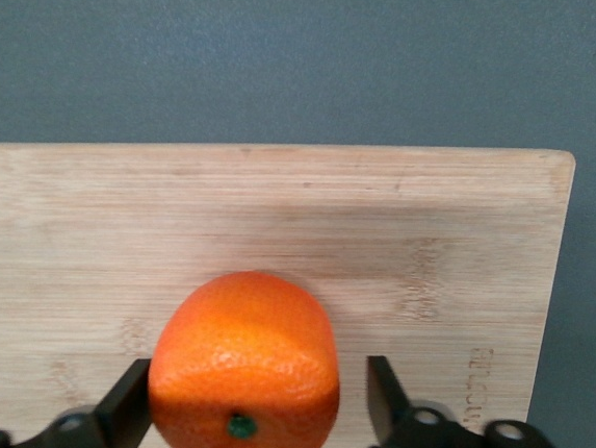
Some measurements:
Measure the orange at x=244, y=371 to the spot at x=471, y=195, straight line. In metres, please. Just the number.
0.109

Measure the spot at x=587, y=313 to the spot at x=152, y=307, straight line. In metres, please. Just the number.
0.198

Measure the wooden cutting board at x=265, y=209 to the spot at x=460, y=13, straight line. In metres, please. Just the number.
0.107

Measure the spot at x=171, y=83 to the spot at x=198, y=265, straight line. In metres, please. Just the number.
0.074

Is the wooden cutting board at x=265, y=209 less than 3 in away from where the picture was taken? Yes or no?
no

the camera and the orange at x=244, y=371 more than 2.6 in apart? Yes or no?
yes

